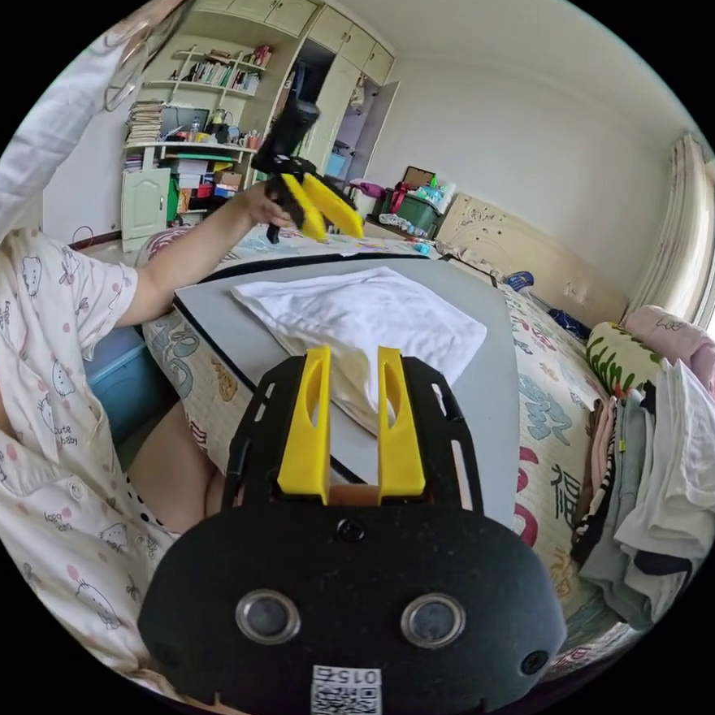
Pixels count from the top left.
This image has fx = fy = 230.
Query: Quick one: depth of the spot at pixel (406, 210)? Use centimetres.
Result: 202 cm.
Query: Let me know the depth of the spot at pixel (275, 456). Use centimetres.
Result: 7 cm.
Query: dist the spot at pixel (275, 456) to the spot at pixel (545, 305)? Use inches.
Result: 103 in.
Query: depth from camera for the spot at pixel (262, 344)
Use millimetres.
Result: 215 mm.
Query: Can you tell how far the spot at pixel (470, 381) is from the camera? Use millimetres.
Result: 290 mm.
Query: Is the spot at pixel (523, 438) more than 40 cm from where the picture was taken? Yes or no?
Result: No.
